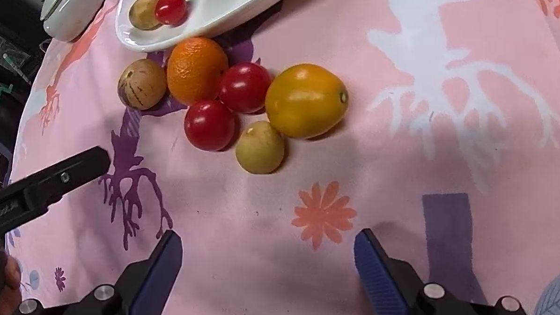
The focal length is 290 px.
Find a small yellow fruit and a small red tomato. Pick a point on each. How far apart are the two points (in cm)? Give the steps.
Small yellow fruit: at (259, 150), depth ≈ 14.3 cm
Small red tomato: at (209, 123), depth ≈ 15.9 cm
Difference in the image plane ≈ 3.3 cm
Depth difference = 15.9 - 14.3 = 1.6 cm
Total distance = sqrt(difference in the image plane^2 + depth difference^2) = sqrt(3.3^2 + 1.6^2) = 3.7 cm
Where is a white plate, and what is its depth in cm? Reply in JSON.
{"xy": [215, 19], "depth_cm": 16.1}
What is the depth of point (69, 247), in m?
0.238
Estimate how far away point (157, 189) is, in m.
0.194
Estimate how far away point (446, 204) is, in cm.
11.5
